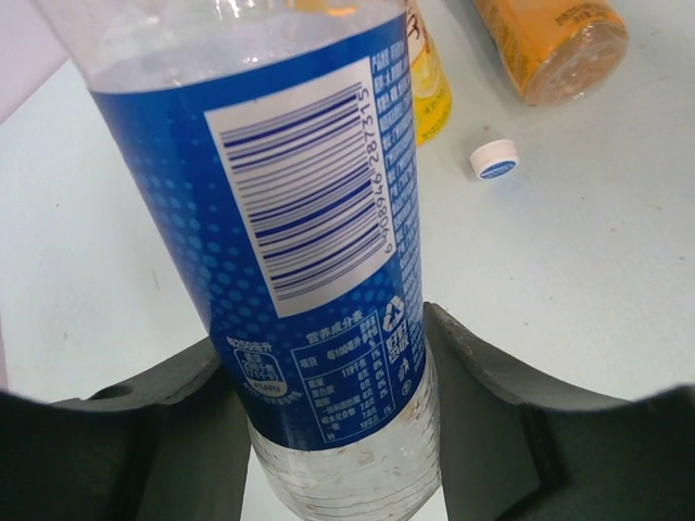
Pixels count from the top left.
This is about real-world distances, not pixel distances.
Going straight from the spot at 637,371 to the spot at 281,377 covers 25.0 cm.
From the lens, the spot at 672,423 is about 3.8 cm away.
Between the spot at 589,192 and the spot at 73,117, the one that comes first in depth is the spot at 589,192.
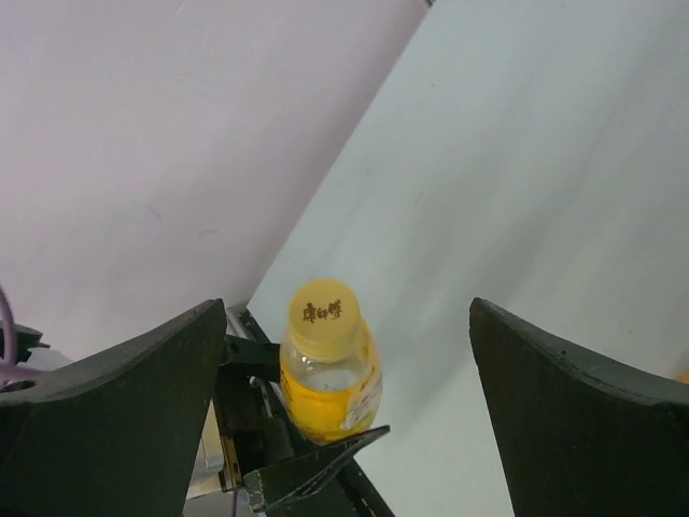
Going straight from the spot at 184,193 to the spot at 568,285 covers 60.0 cm.
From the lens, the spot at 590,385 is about 7.5 cm away.
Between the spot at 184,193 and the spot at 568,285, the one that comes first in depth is the spot at 568,285.
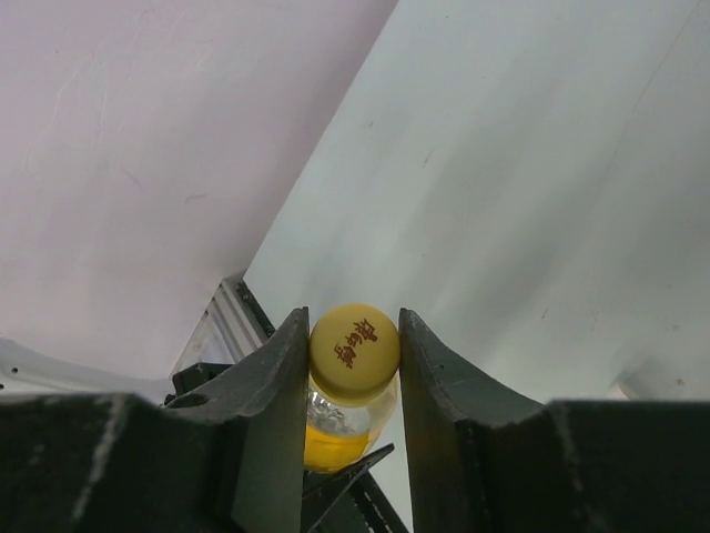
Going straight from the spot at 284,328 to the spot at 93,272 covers 68.6 cm.
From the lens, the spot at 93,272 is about 68.0 cm away.
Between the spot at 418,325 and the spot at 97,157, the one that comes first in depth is the spot at 418,325.
